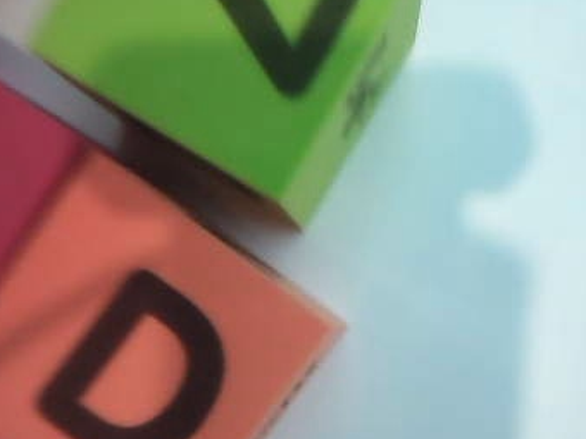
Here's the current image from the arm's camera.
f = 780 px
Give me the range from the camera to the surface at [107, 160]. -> I'd estimate 13.8 cm.
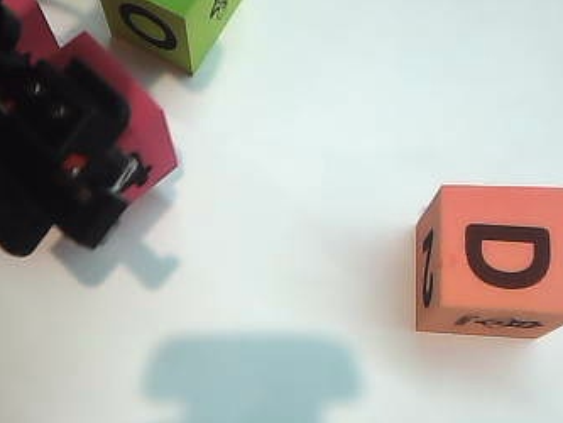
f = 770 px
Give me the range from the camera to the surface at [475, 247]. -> I'd estimate 30.6 cm.
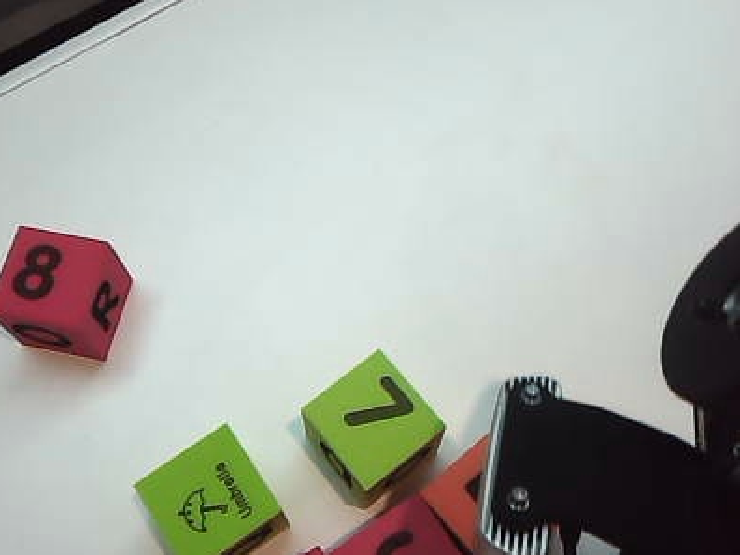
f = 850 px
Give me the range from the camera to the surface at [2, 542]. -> I'd estimate 42.6 cm.
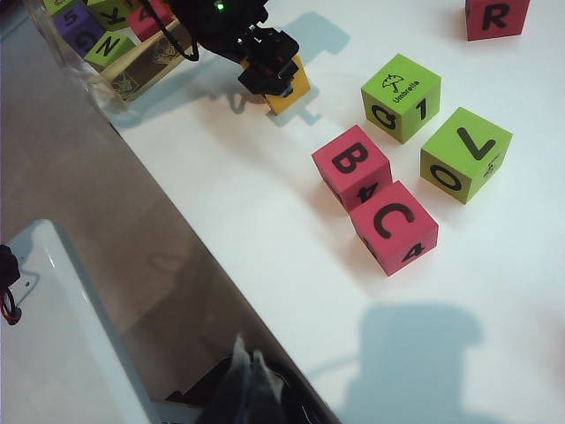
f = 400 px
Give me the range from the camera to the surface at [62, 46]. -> I'd estimate 57.9 cm.
